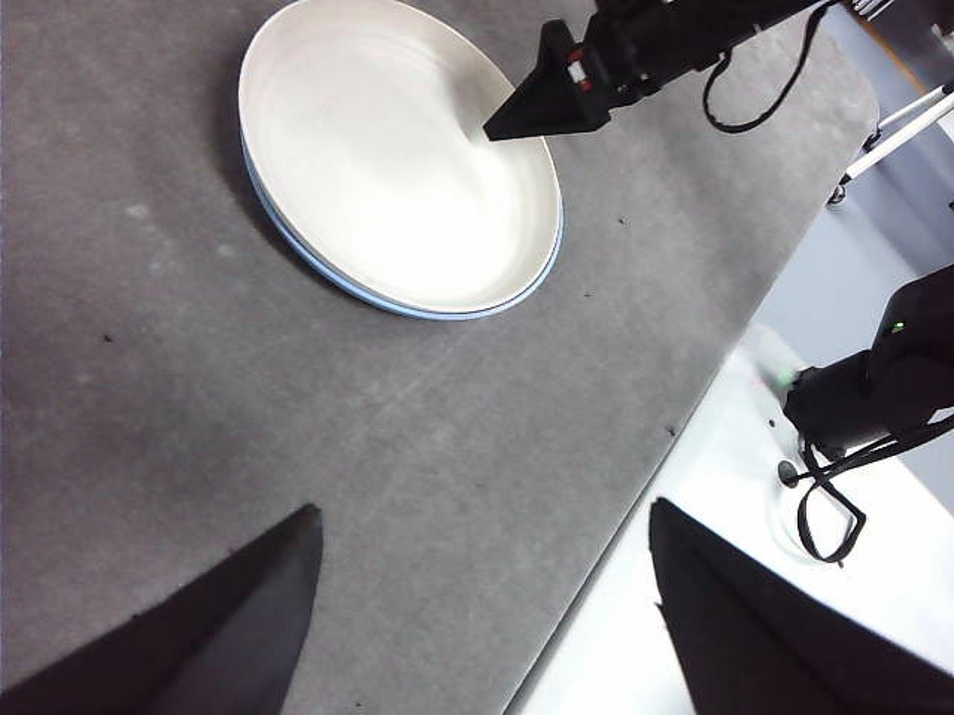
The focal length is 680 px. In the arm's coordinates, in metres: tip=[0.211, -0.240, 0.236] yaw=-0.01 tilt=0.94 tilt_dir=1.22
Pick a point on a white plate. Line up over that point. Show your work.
White plate: pixel (389, 149)
Going straight down, the gripper lands at: (285, 645)
Error right in the image ≈ 0.020 m
Error up in the image ≈ 0.284 m
Image right, in the arm's axes = (cos(yaw), sin(yaw)) = (cos(-0.01), sin(-0.01)) = (1.000, -0.010)
Image up, in the arm's axes = (-sin(yaw), cos(yaw)) = (0.010, 1.000)
Move = error right × image right + error up × image up = 0.020 × (1.000, -0.010) + 0.284 × (0.010, 1.000) = (0.023, 0.284) m
Goal = tip + move = (0.211, -0.240) + (0.023, 0.284) = (0.234, 0.044) m
Distance to move = √(0.023² + 0.284²) = 0.285 m
Lined up before the move (within 0.02 m)? 0.285 ≥ 0.02, so no
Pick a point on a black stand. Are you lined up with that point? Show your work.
Black stand: pixel (865, 404)
Going straight down, the gripper lands at: (285, 645)
Error right in the image ≈ 0.339 m
Error up in the image ≈ 0.155 m
Image right, in the arm's axes = (cos(yaw), sin(yaw)) = (cos(-0.01), sin(-0.01)) = (1.000, -0.010)
Image up, in the arm's axes = (-sin(yaw), cos(yaw)) = (0.010, 1.000)
Move = error right × image right + error up × image up = 0.339 × (1.000, -0.010) + 0.155 × (0.010, 1.000) = (0.341, 0.152) m
Goal = tip + move = (0.211, -0.240) + (0.341, 0.152) = (0.552, -0.088) m
Distance to move = √(0.341² + 0.152²) = 0.373 m
Lined up (within 0.02 m)? 0.373 ≥ 0.02, so no
